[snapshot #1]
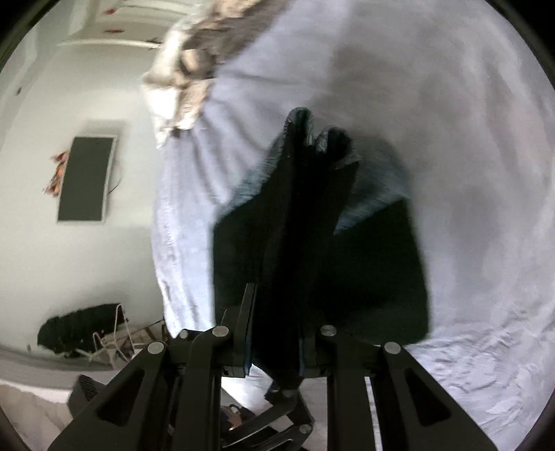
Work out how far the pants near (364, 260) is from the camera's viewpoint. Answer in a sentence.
The camera sees the pants near (364, 260) at a depth of 16 centimeters.
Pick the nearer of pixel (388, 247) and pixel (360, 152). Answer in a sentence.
For pixel (388, 247) versus pixel (360, 152), closer to the camera is pixel (388, 247).
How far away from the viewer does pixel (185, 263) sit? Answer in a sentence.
From where the picture was taken, pixel (185, 263) is about 58 centimeters away.
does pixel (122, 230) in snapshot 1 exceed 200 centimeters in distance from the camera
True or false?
false
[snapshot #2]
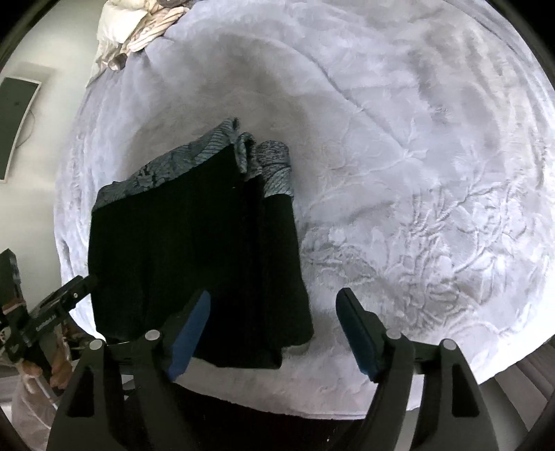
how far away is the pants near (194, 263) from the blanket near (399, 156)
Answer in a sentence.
In the real scene, the blanket near (399, 156) and the pants near (194, 263) are separated by 19 centimeters, point to point.
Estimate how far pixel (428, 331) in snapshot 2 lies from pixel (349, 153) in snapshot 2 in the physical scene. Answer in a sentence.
Pixel (349, 153) in snapshot 2 and pixel (428, 331) in snapshot 2 sit about 17 centimeters from each other.
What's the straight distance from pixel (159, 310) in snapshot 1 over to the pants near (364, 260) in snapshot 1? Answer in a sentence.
A straight line from pixel (159, 310) in snapshot 1 to the pants near (364, 260) in snapshot 1 would be 169 centimeters long.
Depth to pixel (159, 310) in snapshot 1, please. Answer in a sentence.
From where the picture was taken, pixel (159, 310) in snapshot 1 is about 143 centimeters away.
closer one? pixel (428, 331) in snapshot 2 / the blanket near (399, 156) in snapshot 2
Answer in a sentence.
In the depth comparison of pixel (428, 331) in snapshot 2 and the blanket near (399, 156) in snapshot 2, the closer one is pixel (428, 331) in snapshot 2.
